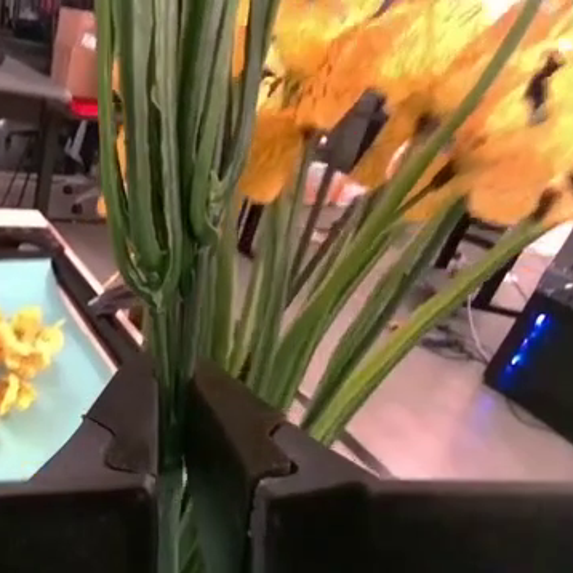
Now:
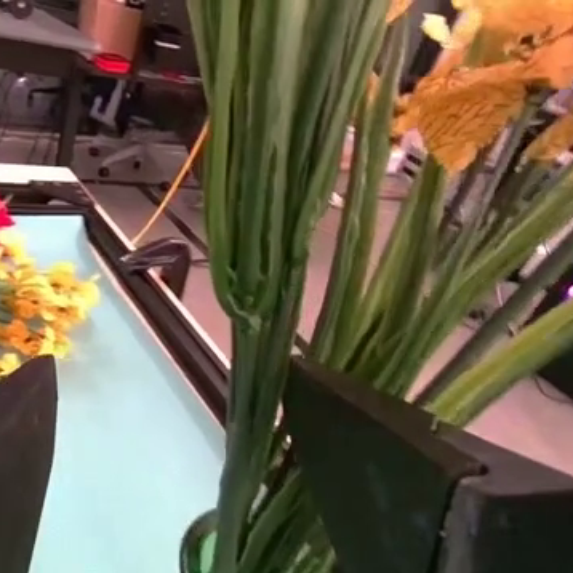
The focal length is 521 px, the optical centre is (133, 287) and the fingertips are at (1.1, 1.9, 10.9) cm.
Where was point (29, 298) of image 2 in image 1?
out of view
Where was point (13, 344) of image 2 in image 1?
out of view
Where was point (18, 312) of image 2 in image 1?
out of view
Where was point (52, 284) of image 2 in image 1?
[15, 331]
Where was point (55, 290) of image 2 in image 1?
[18, 337]
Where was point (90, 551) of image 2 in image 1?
out of view
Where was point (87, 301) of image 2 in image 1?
[52, 347]
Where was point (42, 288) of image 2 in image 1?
[6, 336]
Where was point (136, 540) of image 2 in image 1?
out of view
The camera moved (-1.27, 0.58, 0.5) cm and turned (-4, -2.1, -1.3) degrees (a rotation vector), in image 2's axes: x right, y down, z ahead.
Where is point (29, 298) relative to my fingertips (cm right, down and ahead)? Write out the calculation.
Match in image 1: out of view, so can't triangulate
Depth by eye ~ 35.5 cm
Right of the camera = (x - centre x) * depth / focal length = (29 - 133) * 35.5 / 521 = -7.1 cm
Down from the camera = (y - centre y) * depth / focal length = (298 - 287) * 35.5 / 521 = 0.7 cm
From the fingertips = (right, down, depth) - fingertips = (-7.1, 0.7, 35.5) - (1.1, 1.9, 10.9) = (-8.2, -1.2, 24.6) cm
If I closed now, would that point be between the fingertips? no
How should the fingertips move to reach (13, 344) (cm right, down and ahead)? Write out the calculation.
Match in image 1: out of view, so can't triangulate
Depth by eye ~ 34.8 cm
Right of the camera = (x - centre x) * depth / focal length = (13 - 133) * 34.8 / 521 = -8.0 cm
Down from the camera = (y - centre y) * depth / focal length = (344 - 287) * 34.8 / 521 = 3.8 cm
From the fingertips = (right, down, depth) - fingertips = (-8.0, 3.8, 34.8) - (1.1, 1.9, 10.9) = (-9.1, 1.9, 23.9) cm
If I closed now, would that point be between the fingertips? no
